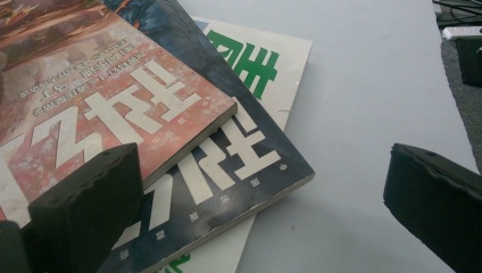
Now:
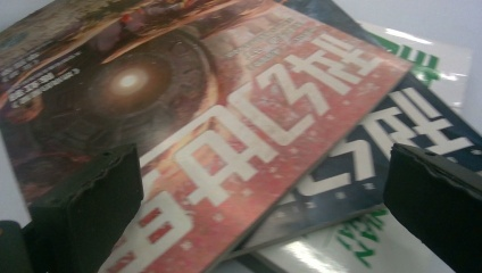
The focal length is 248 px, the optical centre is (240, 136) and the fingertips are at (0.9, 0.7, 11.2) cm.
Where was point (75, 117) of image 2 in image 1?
out of view
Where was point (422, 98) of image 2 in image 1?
[243, 110]
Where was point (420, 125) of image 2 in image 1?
[232, 144]
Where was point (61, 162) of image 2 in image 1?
out of view
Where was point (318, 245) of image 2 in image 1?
out of view
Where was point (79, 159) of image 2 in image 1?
out of view
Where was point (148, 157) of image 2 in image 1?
out of view
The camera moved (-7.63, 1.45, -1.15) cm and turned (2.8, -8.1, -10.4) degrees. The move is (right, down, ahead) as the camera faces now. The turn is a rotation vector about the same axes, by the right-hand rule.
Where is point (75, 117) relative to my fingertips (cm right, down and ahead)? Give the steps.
Same point in image 1: out of view, so can't triangulate
Depth ~ 11.0 cm
Right of the camera = (x - centre x) * depth / focal length = (75 - 240) * 11.0 / 248 = -7.3 cm
Down from the camera = (y - centre y) * depth / focal length = (117 - 136) * 11.0 / 248 = -0.8 cm
Offset = (right, down, depth) - fingertips = (-7.3, -0.8, 11.0) - (0.9, 0.7, 11.2) = (-8.2, -1.5, -0.2) cm
Between the fingers? no
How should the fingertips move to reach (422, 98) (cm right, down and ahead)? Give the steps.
Same point in image 1: (243, 110)
Lens distortion: small
Without the rotation = (243, 110) rotated by (-2.8, 8.1, 10.4) degrees = (282, 126)
Parallax in x = 282 - 422 = -140 px
Pixels from centre = 282 - 240 = 42 px
Depth = (focal length * move right - pixels from centre * move ahead) / parallax = (248 * (-7.63) - 42 * (-1.15)) / (-140) = (-1892.24 - (-48.3)) / (-140) = -1843.94 / (-140) = 13.2 cm
Right of the camera = (x - centre x) * depth / focal length = (422 - 240) * 13.2 / 248 = 9.7 cm
Down from the camera = (y - centre y) * depth / focal length = (98 - 136) * 13.2 / 248 = -2.0 cm
Offset = (right, down, depth) - fingertips = (9.7, -2.0, 13.2) - (0.9, 0.7, 11.2) = (8.8, -2.7, 2.0) cm
Between the fingers? no
